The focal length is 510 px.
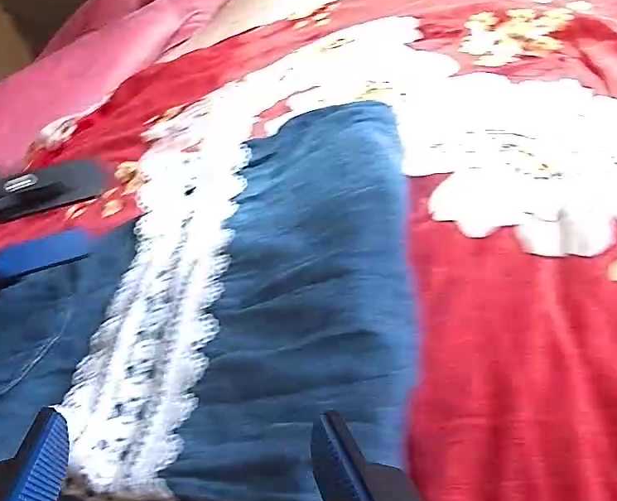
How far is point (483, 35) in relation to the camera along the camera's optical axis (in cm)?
37.6

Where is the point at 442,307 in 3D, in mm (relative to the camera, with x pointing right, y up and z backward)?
(53, -21, -194)

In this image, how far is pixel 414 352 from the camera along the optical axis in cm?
16.8

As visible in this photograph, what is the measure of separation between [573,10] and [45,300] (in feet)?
1.434

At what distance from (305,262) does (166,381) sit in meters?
0.075

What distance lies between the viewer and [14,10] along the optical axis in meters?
2.074

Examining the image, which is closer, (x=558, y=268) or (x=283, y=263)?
(x=558, y=268)

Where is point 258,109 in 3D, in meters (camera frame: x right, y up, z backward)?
(-0.039, 0.121, -0.427)

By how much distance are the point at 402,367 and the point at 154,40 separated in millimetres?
1022

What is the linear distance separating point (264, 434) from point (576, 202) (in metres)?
0.166

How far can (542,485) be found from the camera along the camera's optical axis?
12.9 cm

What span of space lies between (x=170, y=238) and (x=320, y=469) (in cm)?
18.5

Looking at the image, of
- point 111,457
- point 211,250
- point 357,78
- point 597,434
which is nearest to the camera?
point 597,434

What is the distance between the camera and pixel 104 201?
0.429m

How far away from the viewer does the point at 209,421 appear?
17.5cm

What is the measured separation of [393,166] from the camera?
0.236 meters

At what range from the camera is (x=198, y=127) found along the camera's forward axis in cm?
45.1

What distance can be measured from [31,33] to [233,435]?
8.725 ft

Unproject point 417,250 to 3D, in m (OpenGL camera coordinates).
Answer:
(0.049, 0.001, -0.223)

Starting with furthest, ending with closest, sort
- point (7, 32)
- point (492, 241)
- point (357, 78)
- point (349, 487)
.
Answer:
point (7, 32) → point (357, 78) → point (492, 241) → point (349, 487)

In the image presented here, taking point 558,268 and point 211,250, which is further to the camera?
point 211,250

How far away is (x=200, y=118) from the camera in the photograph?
46.5 cm

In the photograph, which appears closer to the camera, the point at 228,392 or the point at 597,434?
the point at 597,434
